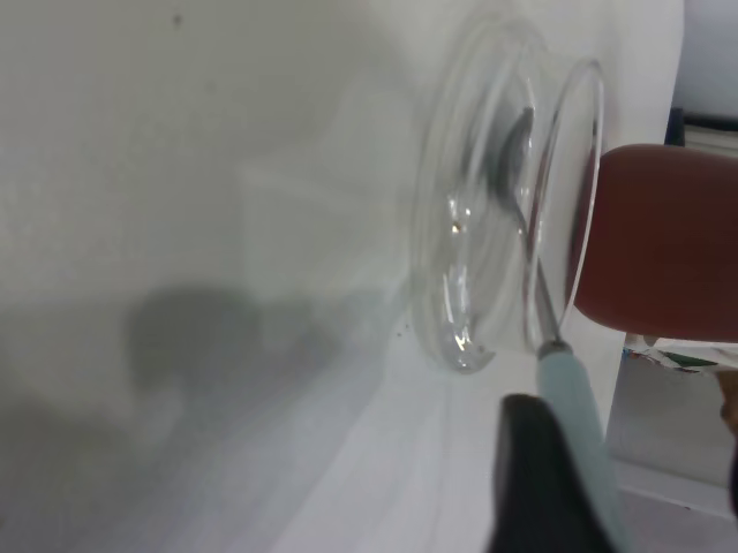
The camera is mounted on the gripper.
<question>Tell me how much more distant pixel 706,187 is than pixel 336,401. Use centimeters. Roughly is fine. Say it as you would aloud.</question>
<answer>sixteen centimetres</answer>
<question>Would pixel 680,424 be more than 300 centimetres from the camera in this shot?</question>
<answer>no</answer>
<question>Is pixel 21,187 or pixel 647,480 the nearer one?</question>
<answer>pixel 21,187</answer>
